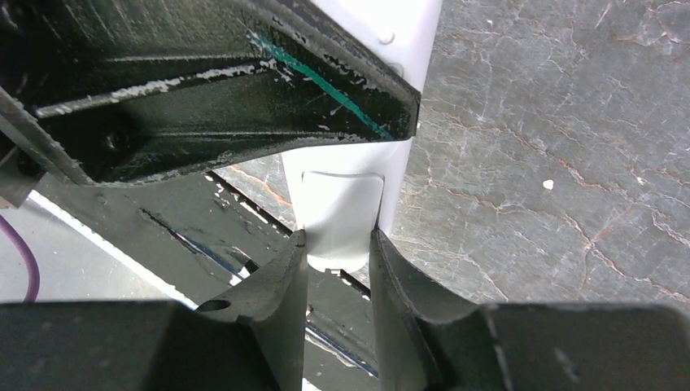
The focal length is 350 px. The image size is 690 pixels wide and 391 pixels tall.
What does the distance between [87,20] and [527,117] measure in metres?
0.230

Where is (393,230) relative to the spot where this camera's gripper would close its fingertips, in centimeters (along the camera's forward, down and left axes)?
(11.7, 0.8, -3.9)

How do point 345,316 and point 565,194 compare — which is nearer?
point 565,194

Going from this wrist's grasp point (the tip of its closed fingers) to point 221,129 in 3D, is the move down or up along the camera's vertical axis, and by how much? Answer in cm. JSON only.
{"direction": "up", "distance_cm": 3.4}

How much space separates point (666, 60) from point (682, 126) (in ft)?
0.138

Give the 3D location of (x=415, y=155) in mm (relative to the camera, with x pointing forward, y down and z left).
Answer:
(243, -28, -50)

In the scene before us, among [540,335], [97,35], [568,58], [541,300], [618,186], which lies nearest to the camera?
[540,335]

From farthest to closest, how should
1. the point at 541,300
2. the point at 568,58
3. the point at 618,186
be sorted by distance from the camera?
the point at 541,300 > the point at 618,186 > the point at 568,58

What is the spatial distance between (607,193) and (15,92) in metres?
0.291

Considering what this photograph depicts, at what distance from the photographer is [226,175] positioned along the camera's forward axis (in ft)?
0.889

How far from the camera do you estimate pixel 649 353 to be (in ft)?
0.101

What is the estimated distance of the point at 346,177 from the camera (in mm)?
114

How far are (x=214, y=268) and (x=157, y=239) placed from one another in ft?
0.178

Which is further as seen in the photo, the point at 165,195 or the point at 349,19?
the point at 165,195

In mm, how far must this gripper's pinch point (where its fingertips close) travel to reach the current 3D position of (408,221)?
123

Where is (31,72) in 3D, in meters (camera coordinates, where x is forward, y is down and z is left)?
(0.066, -0.023, 0.059)

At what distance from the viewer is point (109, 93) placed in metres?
0.072

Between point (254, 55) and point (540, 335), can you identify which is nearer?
point (540, 335)

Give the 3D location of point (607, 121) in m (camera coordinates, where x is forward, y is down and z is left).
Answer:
(0.217, -0.046, -0.165)

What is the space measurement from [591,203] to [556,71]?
0.093 meters

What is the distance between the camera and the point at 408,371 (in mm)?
62

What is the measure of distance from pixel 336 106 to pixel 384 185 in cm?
4.5

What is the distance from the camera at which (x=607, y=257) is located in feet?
0.816

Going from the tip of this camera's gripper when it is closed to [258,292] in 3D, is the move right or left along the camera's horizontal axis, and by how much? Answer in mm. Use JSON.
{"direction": "left", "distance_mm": 18}

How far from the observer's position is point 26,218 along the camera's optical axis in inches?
12.42

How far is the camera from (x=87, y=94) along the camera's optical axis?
2.81 inches

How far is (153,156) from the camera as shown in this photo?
0.289ft
